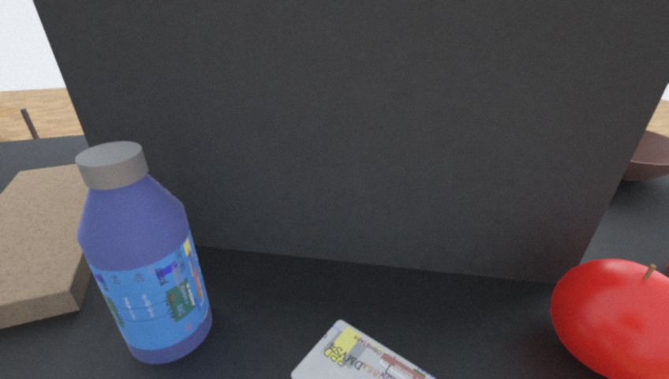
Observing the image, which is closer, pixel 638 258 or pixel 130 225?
pixel 130 225

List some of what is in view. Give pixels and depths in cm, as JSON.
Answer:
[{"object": "bottle", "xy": [141, 254], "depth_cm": 18.5}, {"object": "box", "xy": [42, 245], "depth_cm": 29.4}]

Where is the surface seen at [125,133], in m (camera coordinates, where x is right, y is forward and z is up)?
(-0.164, 0.276, 0.044)

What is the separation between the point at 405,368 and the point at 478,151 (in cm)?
15.2

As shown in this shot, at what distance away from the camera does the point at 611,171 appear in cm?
23.6

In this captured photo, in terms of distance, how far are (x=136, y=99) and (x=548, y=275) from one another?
1.149ft

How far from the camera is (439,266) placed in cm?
29.9

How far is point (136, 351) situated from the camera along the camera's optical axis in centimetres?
22.4

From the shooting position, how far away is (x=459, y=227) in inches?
10.85

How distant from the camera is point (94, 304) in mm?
269

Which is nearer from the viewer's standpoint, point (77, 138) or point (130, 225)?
point (130, 225)

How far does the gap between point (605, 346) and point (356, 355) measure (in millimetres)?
143

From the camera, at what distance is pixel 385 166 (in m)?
0.258

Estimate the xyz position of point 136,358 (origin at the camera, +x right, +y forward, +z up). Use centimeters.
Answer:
(-13.0, 23.1, -11.1)

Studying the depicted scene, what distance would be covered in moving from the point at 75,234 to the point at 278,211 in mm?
181

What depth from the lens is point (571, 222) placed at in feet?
0.850

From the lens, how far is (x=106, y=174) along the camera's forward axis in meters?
0.171

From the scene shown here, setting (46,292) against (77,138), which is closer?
(46,292)
